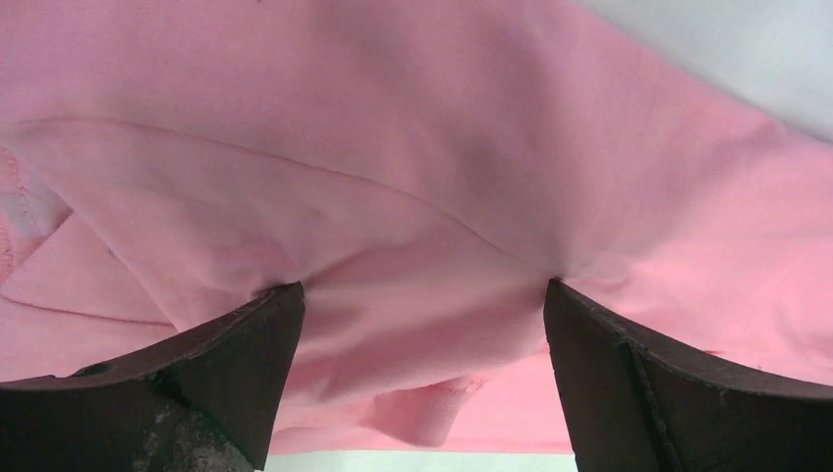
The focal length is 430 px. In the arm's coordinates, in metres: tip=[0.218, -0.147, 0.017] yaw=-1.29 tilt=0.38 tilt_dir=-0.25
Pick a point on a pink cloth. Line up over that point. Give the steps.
Pink cloth: at (417, 154)
Where the gripper would land: (420, 289)
Gap right in the image ≈ 0.000 m
Gap up in the image ≈ 0.047 m
Image right, in the arm's axes = (cos(yaw), sin(yaw)) = (cos(-1.29), sin(-1.29)) = (0.277, -0.961)
Image up, in the arm's axes = (-sin(yaw), cos(yaw)) = (0.961, 0.277)
Move = gap right × image right + gap up × image up = 0.000 × (0.277, -0.961) + 0.047 × (0.961, 0.277) = (0.045, 0.013) m
Goal = tip + move = (0.218, -0.147) + (0.045, 0.013) = (0.263, -0.134) m
Length of the move = √(0.045² + 0.013²) = 0.047 m
Lined up to begin with (within 0.02 m)? 0.047 ≥ 0.02, so no
